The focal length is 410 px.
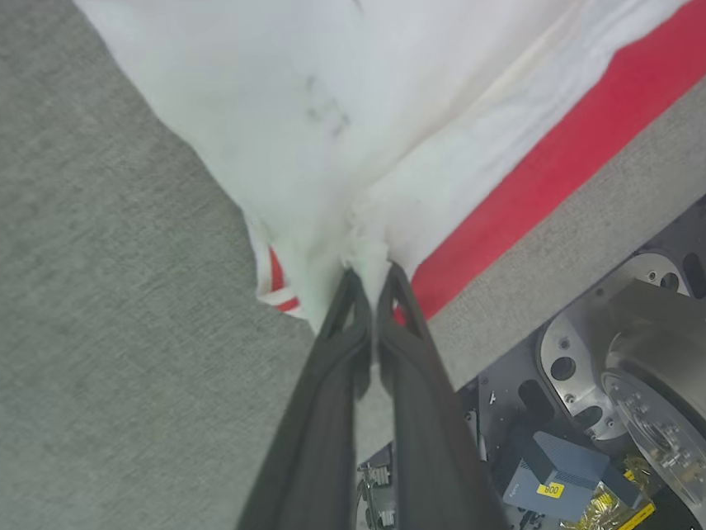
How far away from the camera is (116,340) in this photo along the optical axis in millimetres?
123

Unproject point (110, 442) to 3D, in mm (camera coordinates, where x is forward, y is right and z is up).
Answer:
(133, -74, -55)

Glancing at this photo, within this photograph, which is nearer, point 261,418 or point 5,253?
point 5,253

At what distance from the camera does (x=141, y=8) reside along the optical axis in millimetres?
95

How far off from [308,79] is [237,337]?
0.08 meters

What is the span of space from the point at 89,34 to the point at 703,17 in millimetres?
185

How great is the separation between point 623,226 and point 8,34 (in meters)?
0.19

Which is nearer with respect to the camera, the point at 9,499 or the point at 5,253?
the point at 5,253

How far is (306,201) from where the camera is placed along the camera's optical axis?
0.376 ft

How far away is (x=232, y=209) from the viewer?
0.380 feet

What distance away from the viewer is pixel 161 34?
0.317 ft

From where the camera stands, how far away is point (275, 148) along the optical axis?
4.32 inches

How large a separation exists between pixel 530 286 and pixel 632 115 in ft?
0.23

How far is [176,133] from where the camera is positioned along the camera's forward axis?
0.354ft

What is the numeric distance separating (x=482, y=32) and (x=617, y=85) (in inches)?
2.10

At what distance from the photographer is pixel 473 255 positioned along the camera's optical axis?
134 mm

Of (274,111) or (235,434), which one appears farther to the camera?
(235,434)

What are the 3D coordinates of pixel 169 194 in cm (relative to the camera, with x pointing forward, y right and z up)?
(11.3, -4.9, 1.9)

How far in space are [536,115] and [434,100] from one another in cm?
3.3

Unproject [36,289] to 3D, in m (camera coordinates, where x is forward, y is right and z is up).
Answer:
(0.115, -0.085, -0.006)

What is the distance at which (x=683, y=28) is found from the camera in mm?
116
